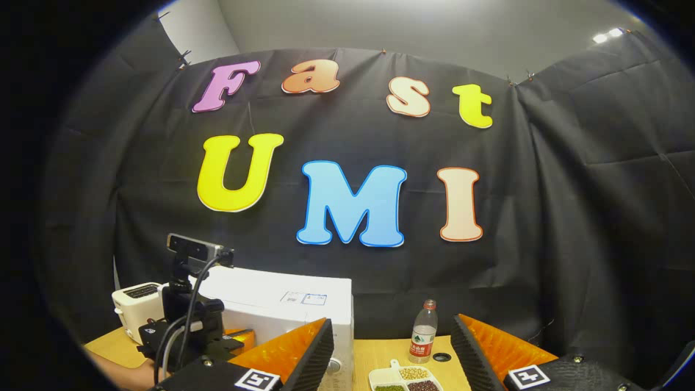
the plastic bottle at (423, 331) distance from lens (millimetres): 473
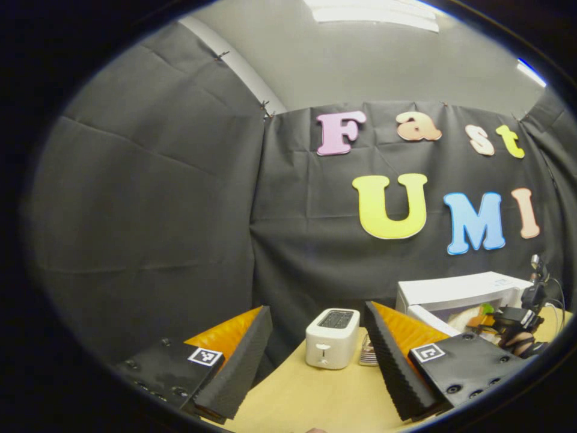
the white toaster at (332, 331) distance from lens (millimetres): 421
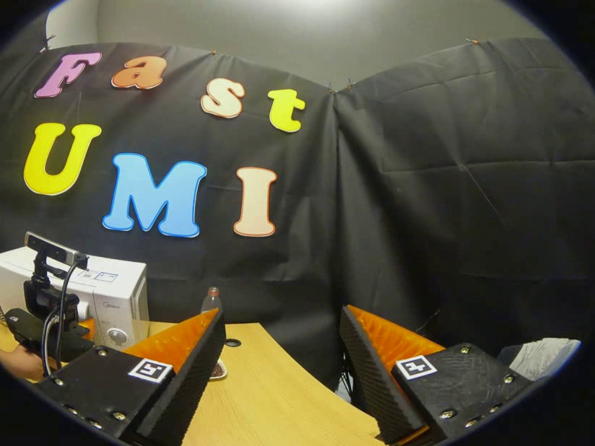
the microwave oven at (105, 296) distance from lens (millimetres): 310
